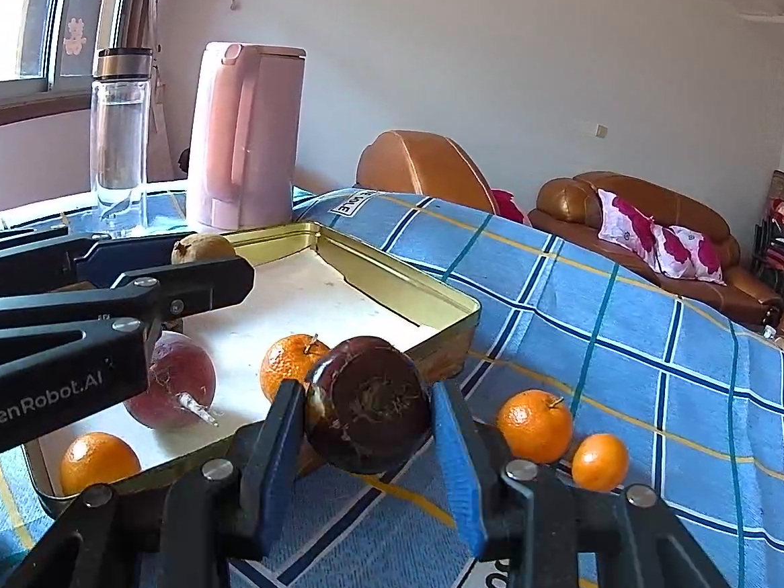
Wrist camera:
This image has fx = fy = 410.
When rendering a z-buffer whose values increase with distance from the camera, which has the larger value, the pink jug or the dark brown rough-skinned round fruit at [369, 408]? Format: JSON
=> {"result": "the pink jug"}
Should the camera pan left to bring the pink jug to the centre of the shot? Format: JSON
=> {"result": "yes"}
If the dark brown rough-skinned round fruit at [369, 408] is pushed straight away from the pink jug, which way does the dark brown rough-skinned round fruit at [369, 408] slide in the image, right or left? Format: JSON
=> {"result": "right"}
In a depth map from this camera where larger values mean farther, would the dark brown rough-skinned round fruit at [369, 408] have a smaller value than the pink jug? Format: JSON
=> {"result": "yes"}
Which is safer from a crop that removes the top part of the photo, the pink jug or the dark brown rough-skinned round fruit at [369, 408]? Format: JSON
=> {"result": "the dark brown rough-skinned round fruit"}
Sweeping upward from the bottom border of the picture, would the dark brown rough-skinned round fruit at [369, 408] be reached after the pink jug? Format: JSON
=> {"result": "no"}
